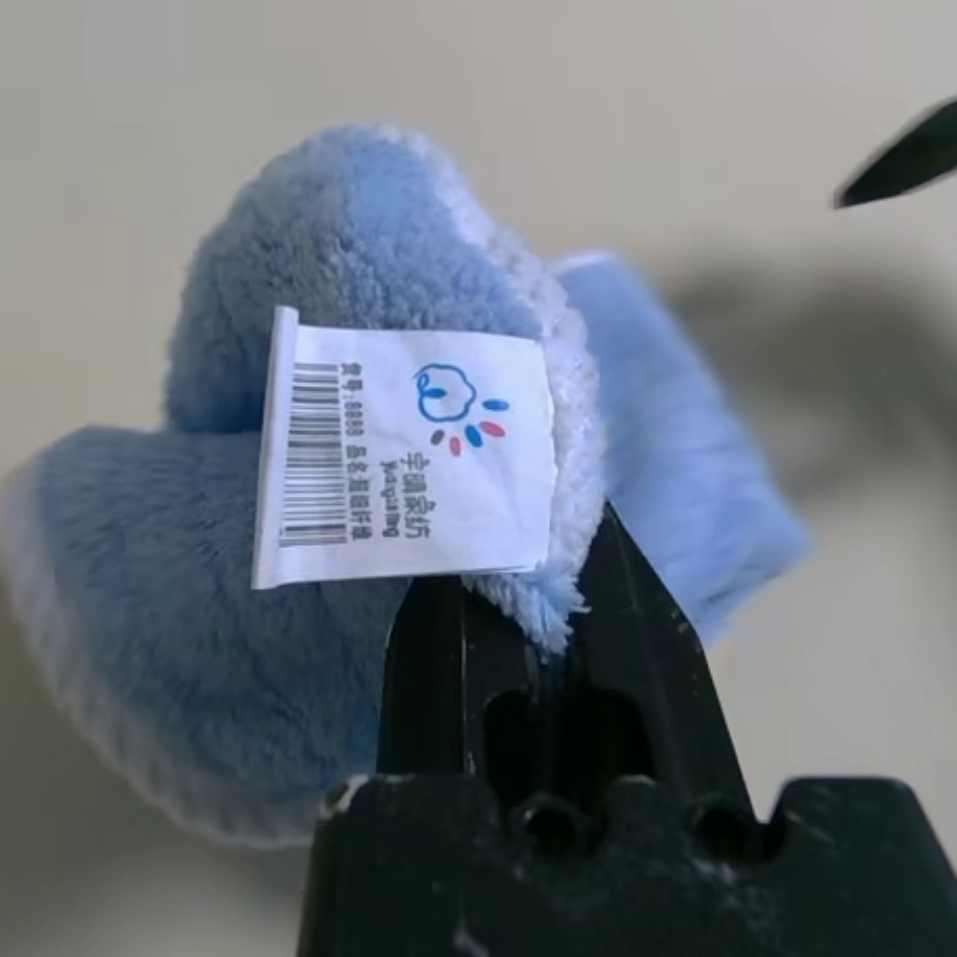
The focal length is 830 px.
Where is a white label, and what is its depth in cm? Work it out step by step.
Location: (404, 452)
Opposite edges: (263, 447), (556, 469)
Size in the image = sqrt((556 - 263)^2 + (469 - 447)^2) = 294 px
True size: about 3.7 cm
Depth = focal length * true size / size in the image = 830 * 3.7 / 294 = 10.4 cm
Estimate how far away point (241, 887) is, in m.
0.19
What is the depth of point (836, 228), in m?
0.35
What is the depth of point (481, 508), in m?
0.10
